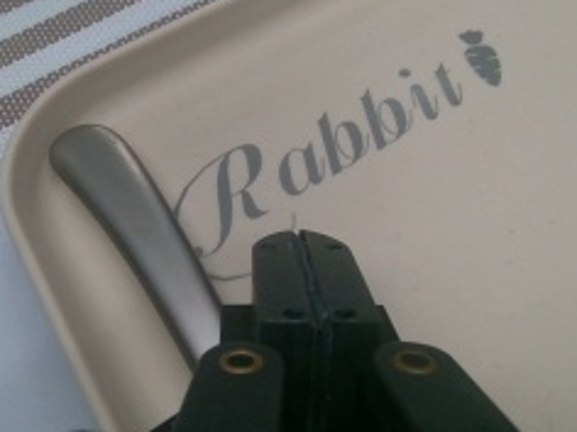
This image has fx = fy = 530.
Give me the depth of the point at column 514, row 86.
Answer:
Depth: 144 mm.
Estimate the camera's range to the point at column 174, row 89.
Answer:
About 144 mm.
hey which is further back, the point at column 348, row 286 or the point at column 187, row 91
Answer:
Probably the point at column 187, row 91.
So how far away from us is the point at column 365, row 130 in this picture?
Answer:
Looks like 137 mm.
